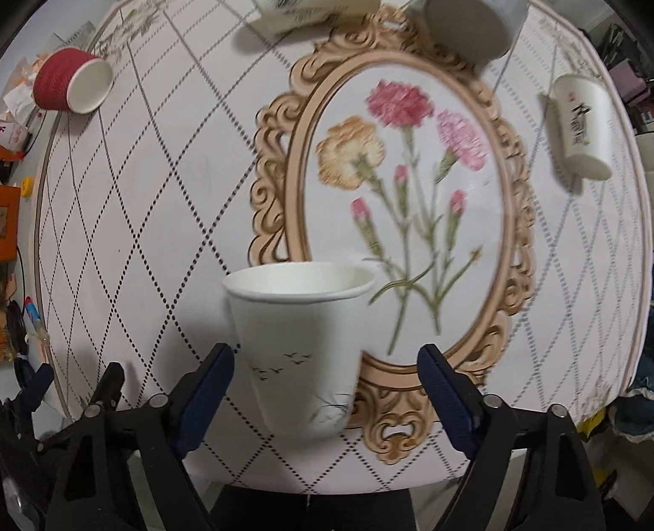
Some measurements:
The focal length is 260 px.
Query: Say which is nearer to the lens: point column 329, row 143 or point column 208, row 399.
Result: Point column 208, row 399
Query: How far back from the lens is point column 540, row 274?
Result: Roughly 6.5 inches
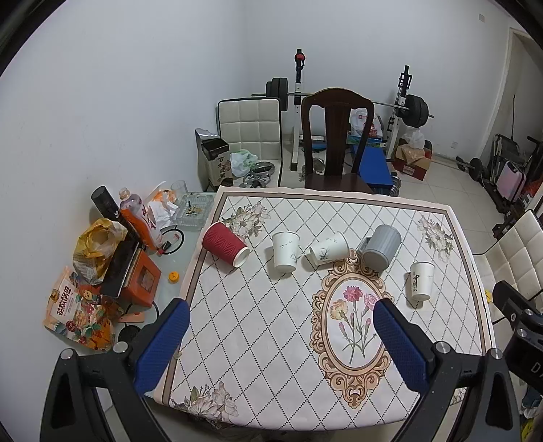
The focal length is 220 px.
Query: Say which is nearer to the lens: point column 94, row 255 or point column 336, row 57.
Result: Point column 94, row 255
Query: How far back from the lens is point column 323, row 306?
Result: Roughly 20.0 inches
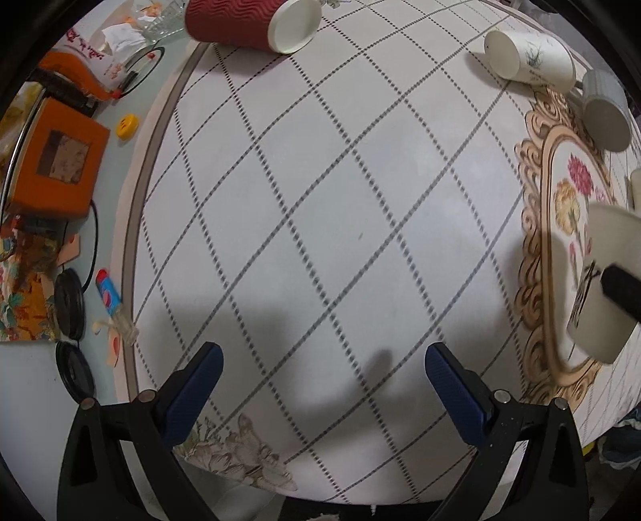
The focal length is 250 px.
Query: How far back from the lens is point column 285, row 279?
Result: Roughly 6.2 inches
